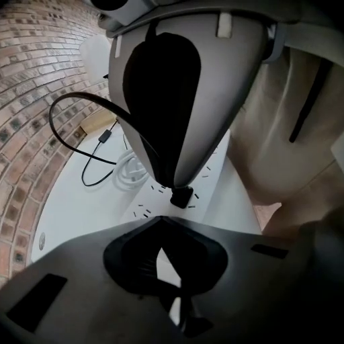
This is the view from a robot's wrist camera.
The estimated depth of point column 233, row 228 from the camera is 11.2 cm.
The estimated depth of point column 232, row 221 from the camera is 11.8 cm.
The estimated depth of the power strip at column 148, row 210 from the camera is 12.0 cm.
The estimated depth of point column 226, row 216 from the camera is 12.3 cm.
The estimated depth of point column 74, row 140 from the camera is 38.3 cm.
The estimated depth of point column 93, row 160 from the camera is 27.2 cm.
